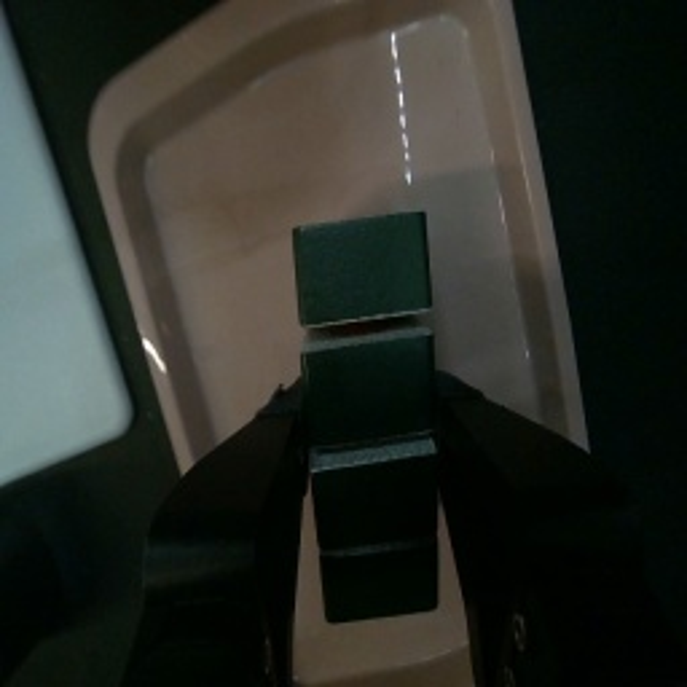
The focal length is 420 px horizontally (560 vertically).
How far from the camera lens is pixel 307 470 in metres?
0.123

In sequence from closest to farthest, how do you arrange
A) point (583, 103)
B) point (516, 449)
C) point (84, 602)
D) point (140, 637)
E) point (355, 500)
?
point (140, 637)
point (516, 449)
point (355, 500)
point (583, 103)
point (84, 602)

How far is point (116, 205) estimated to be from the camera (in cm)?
15.3

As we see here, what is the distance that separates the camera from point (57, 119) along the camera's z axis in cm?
16.1

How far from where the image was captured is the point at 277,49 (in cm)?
15.1

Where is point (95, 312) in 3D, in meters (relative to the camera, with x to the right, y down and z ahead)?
(-0.102, -0.010, 0.170)

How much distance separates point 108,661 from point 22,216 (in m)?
0.152

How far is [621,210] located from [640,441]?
2.84 inches

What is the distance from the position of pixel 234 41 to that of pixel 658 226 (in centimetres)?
16.9

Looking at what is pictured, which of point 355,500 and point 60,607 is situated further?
point 60,607

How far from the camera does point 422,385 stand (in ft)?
0.374

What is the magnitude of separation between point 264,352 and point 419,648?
12.1 cm

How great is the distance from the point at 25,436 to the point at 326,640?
0.146 meters

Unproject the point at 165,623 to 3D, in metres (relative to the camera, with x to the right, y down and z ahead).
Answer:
(-0.030, 0.035, 0.069)

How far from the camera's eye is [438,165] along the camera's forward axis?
160 mm

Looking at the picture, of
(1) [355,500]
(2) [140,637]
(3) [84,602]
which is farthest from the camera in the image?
(3) [84,602]

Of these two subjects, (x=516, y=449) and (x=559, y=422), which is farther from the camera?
(x=559, y=422)

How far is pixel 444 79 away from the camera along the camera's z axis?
0.156 metres

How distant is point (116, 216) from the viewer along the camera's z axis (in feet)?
0.505

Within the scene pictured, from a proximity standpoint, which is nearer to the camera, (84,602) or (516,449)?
(516,449)

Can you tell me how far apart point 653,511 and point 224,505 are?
18.7cm

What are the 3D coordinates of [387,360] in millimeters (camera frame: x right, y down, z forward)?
(11, 3, 113)

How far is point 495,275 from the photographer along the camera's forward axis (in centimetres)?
16.5
